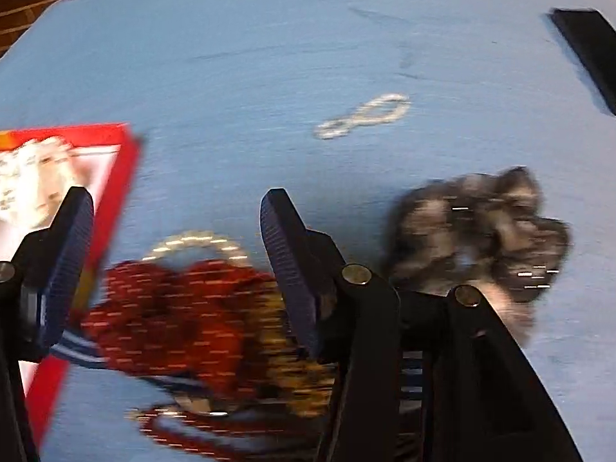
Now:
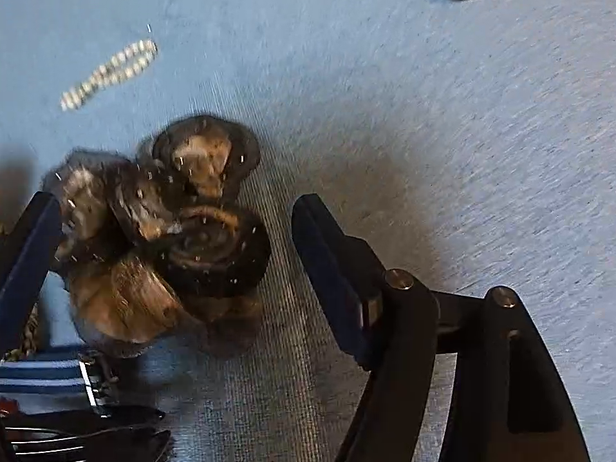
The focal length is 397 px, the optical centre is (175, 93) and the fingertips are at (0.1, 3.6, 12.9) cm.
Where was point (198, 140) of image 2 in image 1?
[527, 187]
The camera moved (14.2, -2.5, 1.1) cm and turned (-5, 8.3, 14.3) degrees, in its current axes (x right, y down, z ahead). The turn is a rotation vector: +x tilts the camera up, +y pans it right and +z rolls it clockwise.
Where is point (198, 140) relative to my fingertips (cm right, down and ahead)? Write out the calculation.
Match in image 1: (527, 187)
Lens distortion: too large to triangulate
Depth ~ 14.1 cm
Right of the camera = (x - centre x) * depth / focal length = (198 - 175) * 14.1 / 397 = 0.8 cm
Down from the camera = (y - centre y) * depth / focal length = (140 - 93) * 14.1 / 397 = 1.7 cm
From the fingertips = (right, down, depth) - fingertips = (0.8, 1.7, 14.1) - (0.1, 3.6, 12.9) = (0.7, -1.9, 1.2) cm
Is that point where the fingertips would close? no
